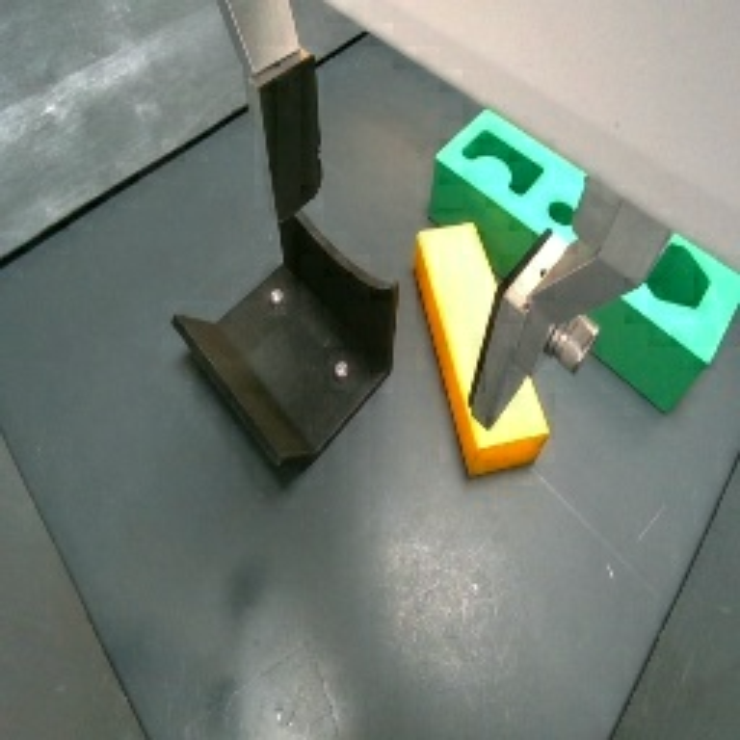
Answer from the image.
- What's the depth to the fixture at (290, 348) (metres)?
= 0.345
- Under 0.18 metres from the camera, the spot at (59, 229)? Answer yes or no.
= no
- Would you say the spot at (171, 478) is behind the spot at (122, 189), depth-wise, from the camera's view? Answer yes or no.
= no
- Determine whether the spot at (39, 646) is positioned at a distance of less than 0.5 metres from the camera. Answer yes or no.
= yes
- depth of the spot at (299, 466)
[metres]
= 0.311
